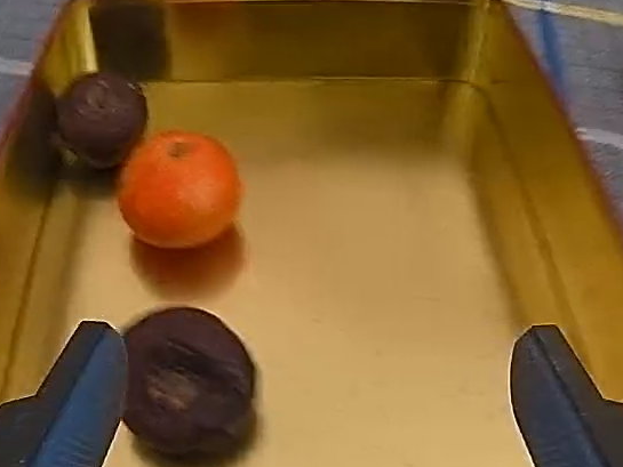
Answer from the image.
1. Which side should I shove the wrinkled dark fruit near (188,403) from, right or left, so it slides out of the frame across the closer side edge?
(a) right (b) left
(a) right
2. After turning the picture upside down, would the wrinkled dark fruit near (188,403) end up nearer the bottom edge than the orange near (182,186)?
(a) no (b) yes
(a) no
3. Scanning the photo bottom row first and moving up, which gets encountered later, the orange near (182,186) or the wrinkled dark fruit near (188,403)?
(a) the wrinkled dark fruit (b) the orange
(b) the orange
